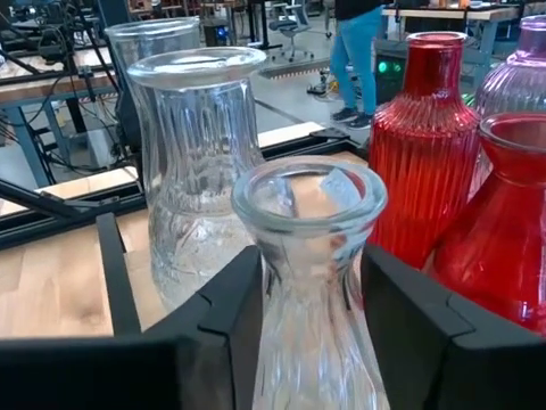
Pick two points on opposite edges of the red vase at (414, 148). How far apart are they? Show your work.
Real span ~ 5.5 cm
Edge pixels: (371, 144), (477, 154)
Span in the image = sqrt((477 - 371)**2 + (154 - 144)**2) = 106 px
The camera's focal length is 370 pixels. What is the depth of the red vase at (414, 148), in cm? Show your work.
Depth = focal length * real span / span in the image = 370 * 5.5 / 106 = 19.2 cm
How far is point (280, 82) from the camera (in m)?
4.627
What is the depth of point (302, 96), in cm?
400.4
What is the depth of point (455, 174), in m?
0.194
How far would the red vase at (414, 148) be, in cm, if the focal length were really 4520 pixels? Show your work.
Depth = focal length * real span / span in the image = 4520 * 5.5 / 106 = 234.5 cm
